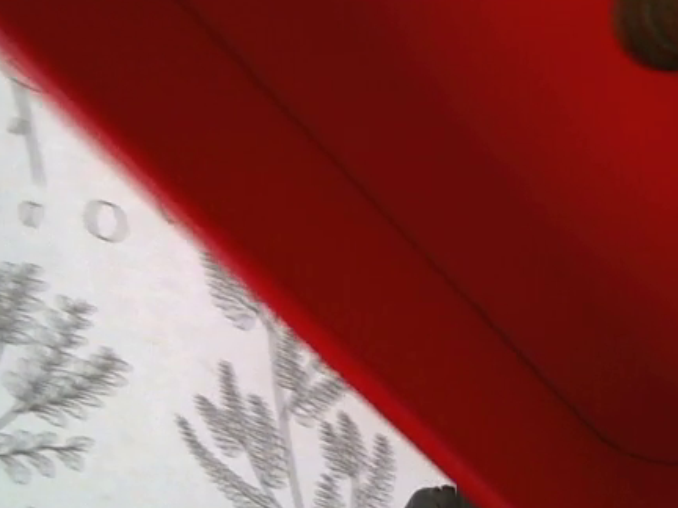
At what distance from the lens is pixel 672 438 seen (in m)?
0.11

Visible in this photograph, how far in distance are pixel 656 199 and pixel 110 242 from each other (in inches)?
3.50

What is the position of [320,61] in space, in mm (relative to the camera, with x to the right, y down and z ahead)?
(-2, -29, 106)

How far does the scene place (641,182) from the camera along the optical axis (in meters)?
0.10

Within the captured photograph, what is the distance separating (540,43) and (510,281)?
38mm

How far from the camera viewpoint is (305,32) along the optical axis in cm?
10.6

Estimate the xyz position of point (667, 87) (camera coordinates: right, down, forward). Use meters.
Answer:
(0.052, -0.027, 0.100)

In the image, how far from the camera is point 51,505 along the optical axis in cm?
13.3

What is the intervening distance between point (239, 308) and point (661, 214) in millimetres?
72

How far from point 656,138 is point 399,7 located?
0.149 ft

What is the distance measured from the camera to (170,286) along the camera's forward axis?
0.12 m

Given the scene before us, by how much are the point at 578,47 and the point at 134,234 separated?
76 mm

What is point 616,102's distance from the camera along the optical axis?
0.10m

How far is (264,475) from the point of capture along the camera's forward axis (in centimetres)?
12.4

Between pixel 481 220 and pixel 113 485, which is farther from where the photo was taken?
pixel 113 485

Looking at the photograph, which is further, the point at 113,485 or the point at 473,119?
the point at 113,485

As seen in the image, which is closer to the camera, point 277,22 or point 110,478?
point 277,22

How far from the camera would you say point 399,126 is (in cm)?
10.7

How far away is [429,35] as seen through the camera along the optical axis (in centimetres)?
10.4

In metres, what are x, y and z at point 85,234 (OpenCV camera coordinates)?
(-0.040, -0.003, 0.117)
